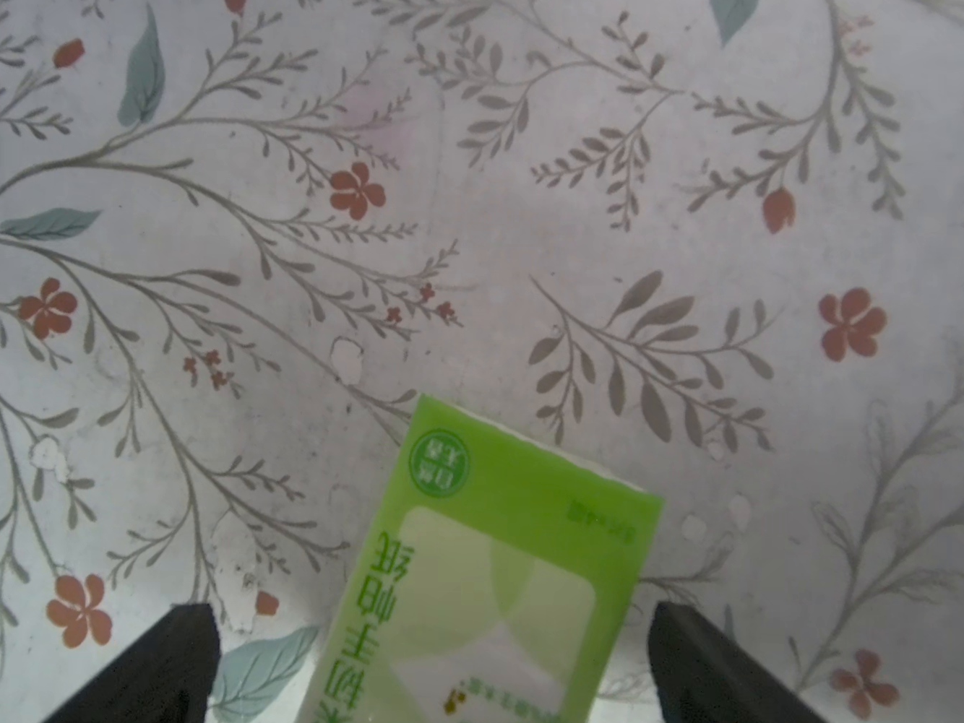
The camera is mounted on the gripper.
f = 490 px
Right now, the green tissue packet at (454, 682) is 0.01m from the gripper tips.
